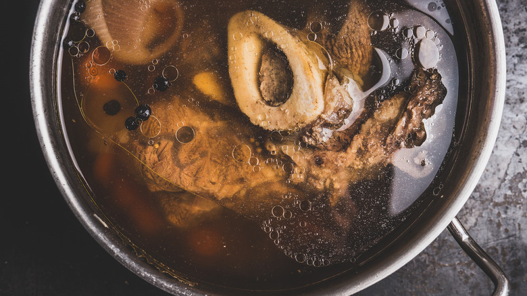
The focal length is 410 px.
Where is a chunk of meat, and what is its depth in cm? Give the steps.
Position in the image: (375, 136)
Endpoints: (313, 185), (442, 85)
Apparent size = sqrt((442 - 313)^2 + (185 - 85)^2) = 163 px
Real size: about 7.5 cm
Distance = focal length * real size / apparent size = 410 * 7.5 / 163 = 18.9 cm
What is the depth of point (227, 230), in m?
0.20
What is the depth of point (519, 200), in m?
0.25
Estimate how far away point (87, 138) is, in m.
0.20
